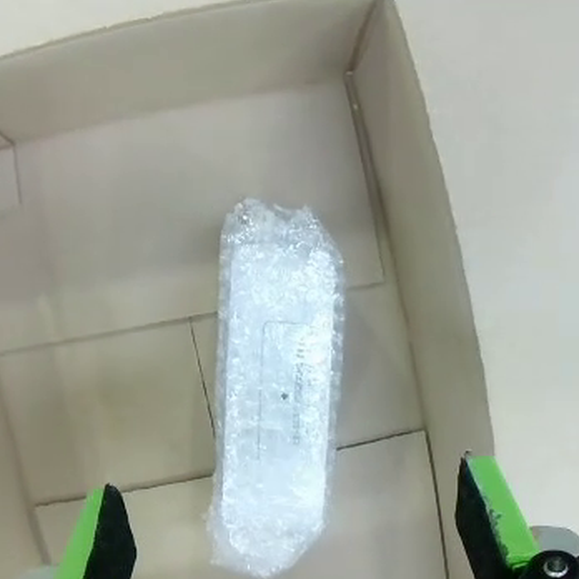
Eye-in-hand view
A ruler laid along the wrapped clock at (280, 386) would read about 0.170m.
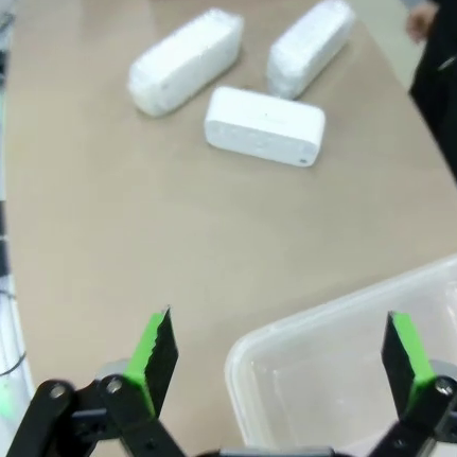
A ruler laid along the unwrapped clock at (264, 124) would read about 0.133m.
